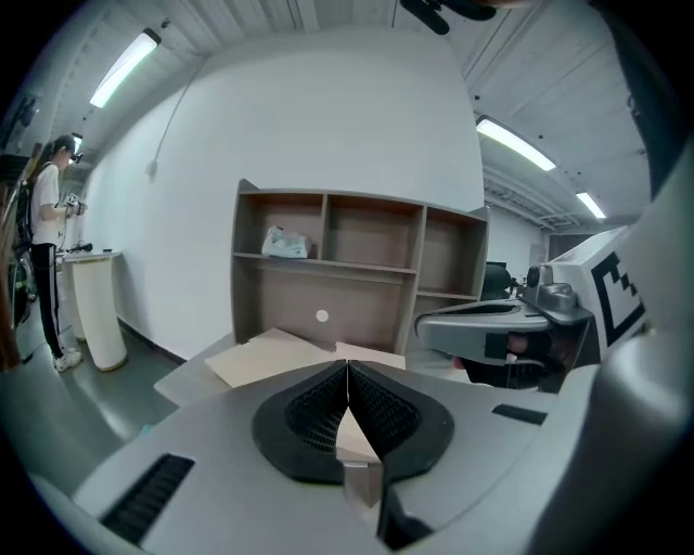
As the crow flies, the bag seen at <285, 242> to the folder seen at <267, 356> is 37.4 cm.
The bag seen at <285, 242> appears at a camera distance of 48.6 cm.
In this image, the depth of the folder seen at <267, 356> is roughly 47.7 cm.
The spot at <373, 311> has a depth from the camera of 64.1 cm.
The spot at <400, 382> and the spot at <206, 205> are 97.9 cm apart.
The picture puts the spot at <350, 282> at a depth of 62.7 cm.
